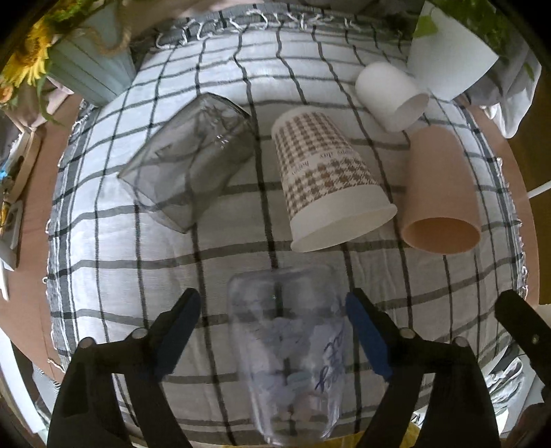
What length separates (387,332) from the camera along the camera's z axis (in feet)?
0.229

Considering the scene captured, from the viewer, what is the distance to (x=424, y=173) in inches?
5.16

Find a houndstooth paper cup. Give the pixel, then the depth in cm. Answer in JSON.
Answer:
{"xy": [327, 179], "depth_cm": 10.9}

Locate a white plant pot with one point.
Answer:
(448, 55)

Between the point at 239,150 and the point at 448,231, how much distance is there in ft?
0.629

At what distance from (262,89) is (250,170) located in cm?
11.3

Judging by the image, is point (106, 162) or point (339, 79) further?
point (339, 79)

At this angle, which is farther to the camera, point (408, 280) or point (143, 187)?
point (408, 280)

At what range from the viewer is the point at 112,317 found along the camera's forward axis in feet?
0.498

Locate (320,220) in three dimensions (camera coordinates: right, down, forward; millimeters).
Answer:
(24, -7, 106)

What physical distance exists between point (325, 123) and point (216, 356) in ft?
0.637

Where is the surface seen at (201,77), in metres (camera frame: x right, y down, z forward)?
(-0.093, -0.205, 0.210)

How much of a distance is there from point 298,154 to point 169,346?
122 millimetres

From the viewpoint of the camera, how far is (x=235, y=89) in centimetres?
20.2

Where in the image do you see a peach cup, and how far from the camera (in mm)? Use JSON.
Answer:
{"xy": [441, 193], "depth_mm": 114}

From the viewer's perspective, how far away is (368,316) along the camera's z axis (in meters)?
0.082

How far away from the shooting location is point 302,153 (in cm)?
12.1

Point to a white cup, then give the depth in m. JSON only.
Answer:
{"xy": [389, 93], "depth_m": 0.144}

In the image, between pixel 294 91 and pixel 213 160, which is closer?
pixel 213 160

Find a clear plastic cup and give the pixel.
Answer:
(293, 348)

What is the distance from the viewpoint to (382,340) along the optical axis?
0.216 feet

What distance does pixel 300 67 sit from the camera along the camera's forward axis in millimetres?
212

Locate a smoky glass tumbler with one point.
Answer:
(189, 159)
